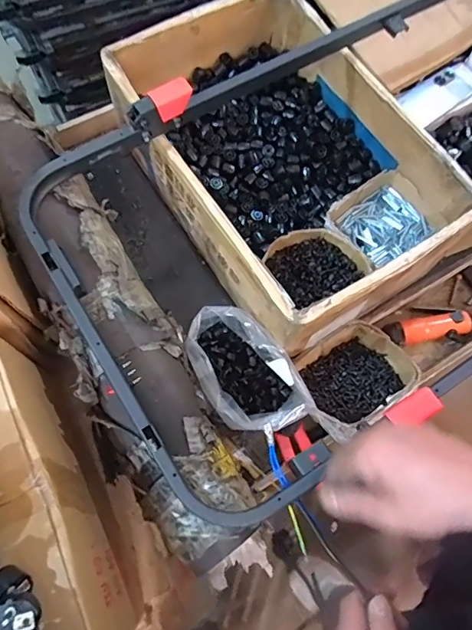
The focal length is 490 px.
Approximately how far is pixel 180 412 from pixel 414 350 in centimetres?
44.5

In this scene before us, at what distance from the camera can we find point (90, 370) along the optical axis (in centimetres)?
55.5

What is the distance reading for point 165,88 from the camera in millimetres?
624

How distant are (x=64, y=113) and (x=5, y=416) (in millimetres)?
1329

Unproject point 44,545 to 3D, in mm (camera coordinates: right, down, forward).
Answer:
(-171, 206, 433)

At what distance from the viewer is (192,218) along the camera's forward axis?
71.6 cm

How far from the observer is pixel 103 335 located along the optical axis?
562 mm

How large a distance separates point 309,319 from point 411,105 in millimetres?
549

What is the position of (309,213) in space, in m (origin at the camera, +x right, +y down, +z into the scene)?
(0.125, -0.172, 0.823)

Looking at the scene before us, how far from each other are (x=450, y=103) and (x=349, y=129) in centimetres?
20.4

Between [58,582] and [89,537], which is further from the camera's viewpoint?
[89,537]

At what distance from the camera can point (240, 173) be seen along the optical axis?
0.84 metres

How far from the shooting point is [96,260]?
0.59m

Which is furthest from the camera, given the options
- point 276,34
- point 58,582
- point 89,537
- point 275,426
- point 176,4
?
point 176,4

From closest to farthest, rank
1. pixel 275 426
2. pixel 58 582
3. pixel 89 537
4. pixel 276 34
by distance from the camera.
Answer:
pixel 58 582, pixel 89 537, pixel 275 426, pixel 276 34

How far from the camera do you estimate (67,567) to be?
1.400 ft

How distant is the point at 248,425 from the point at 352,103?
0.55 m

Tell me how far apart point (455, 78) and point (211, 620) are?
1.30 m

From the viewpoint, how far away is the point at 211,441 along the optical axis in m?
0.55

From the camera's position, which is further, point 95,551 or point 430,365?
point 430,365

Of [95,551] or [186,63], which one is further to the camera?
[186,63]

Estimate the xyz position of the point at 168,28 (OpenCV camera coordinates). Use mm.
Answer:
(-105, -448, 759)

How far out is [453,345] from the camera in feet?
2.69
